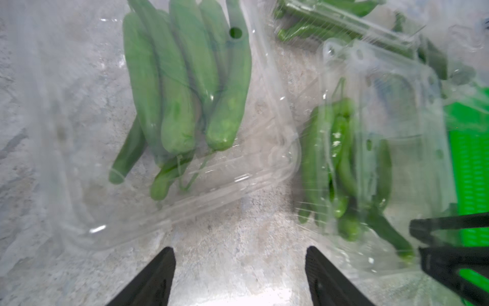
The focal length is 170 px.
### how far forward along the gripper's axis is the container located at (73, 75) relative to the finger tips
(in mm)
80 mm.

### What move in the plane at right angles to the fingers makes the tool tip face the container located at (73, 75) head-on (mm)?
128 mm to the left, 80 mm up.

